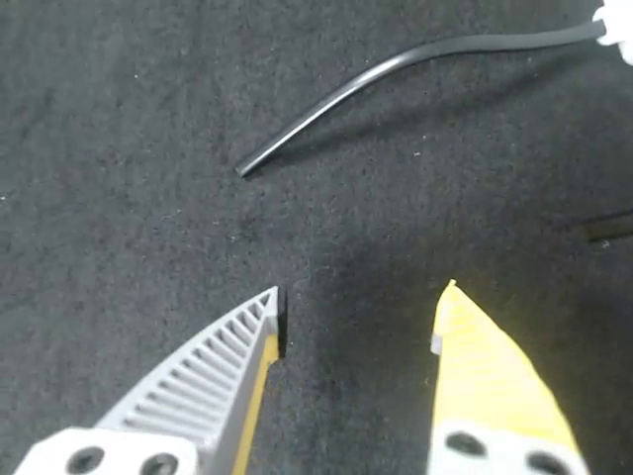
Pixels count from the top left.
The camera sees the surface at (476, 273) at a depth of 6 inches.
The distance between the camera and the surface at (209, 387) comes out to 3 inches.
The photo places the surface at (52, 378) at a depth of 6 inches.
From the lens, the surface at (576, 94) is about 6 inches away.
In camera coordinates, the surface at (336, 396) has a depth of 6 inches.
